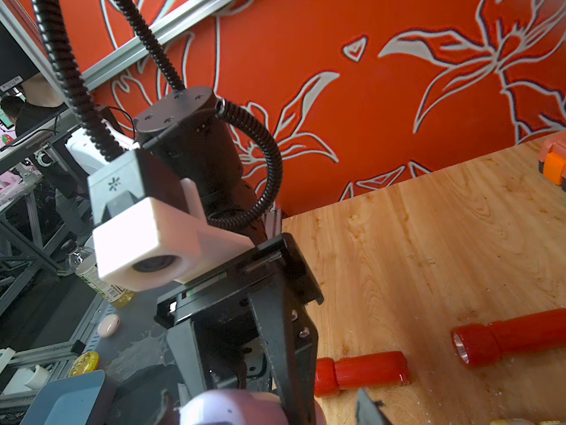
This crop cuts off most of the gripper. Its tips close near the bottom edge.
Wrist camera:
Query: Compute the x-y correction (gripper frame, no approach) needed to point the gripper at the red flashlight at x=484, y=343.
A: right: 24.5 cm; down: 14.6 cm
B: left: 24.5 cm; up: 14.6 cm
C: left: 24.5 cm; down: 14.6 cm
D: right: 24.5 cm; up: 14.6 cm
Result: A
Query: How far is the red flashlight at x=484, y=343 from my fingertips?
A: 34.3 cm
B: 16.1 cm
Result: A
